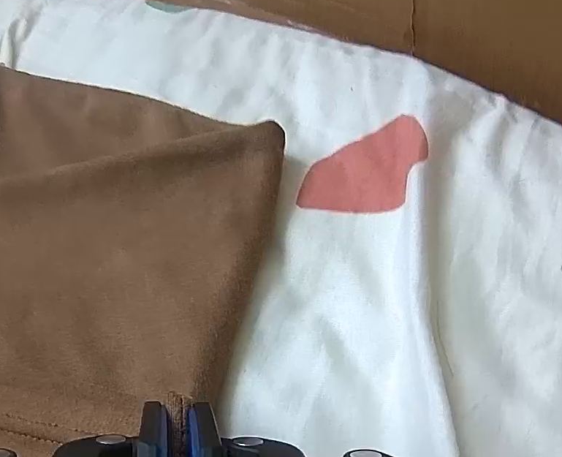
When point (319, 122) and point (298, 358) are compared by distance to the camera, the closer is point (298, 358).
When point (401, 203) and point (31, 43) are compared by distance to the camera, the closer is point (401, 203).
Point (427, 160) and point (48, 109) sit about 19 centimeters from each other.
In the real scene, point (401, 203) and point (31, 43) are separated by 28 centimeters, point to point.
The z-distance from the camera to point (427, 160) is 24 centimeters.
